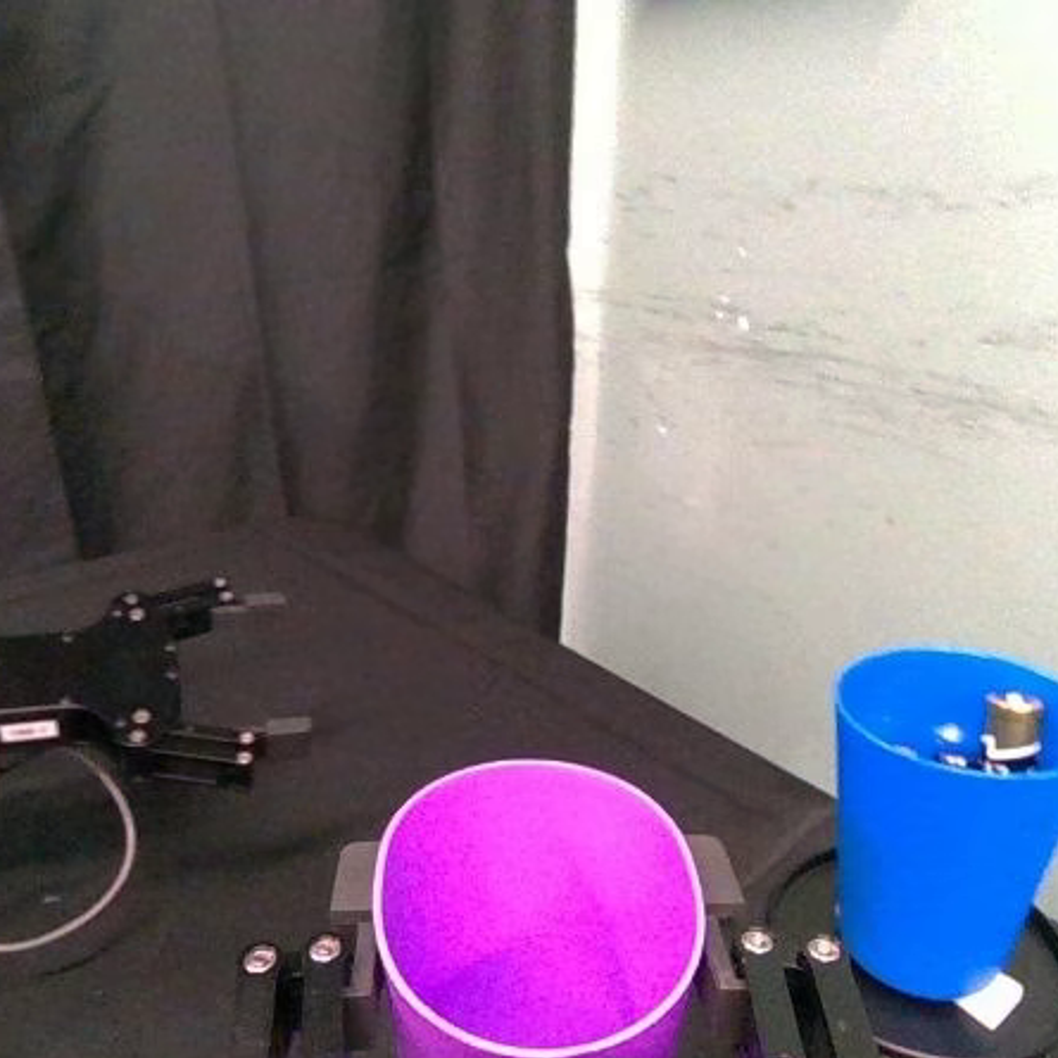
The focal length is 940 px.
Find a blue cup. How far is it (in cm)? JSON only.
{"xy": [947, 845], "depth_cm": 22.6}
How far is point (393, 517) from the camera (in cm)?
97.4
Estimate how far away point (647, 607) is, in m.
1.00
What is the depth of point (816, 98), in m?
0.71
